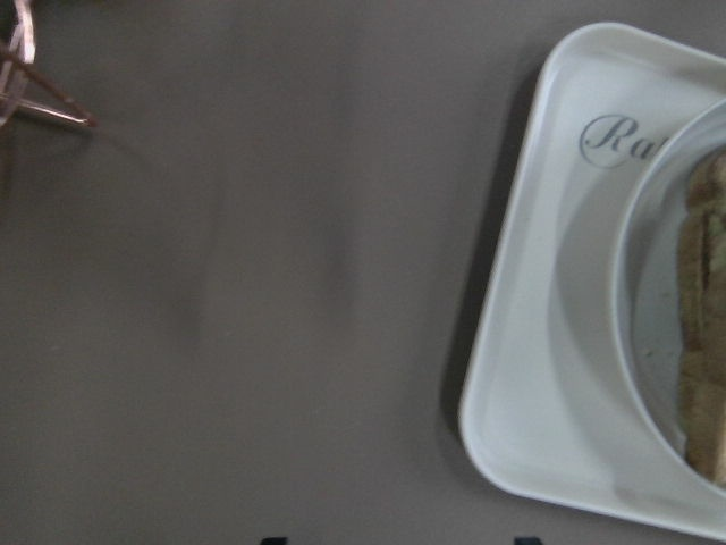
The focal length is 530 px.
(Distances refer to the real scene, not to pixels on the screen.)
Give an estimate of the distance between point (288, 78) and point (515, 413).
Close to 21.0 centimetres.

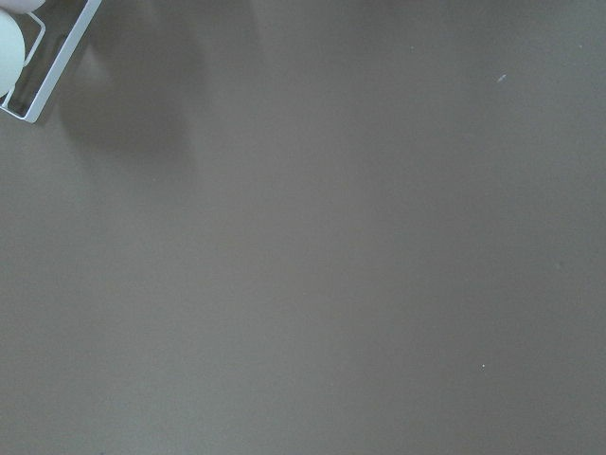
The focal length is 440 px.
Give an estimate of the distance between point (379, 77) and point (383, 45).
Close to 2.8 centimetres.

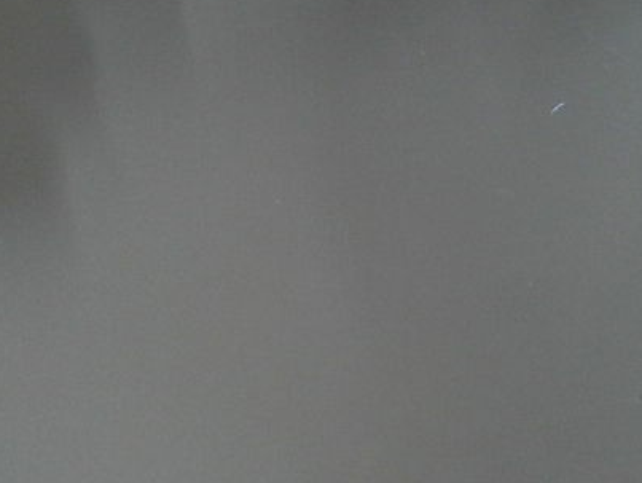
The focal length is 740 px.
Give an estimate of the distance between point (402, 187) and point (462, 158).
Close to 3.8 centimetres.

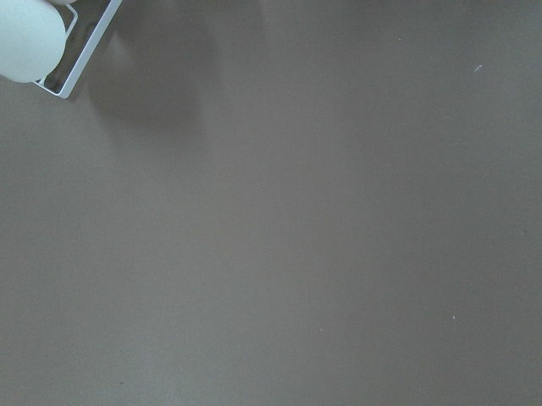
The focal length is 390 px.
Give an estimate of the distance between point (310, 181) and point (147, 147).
Close to 17.5 centimetres.

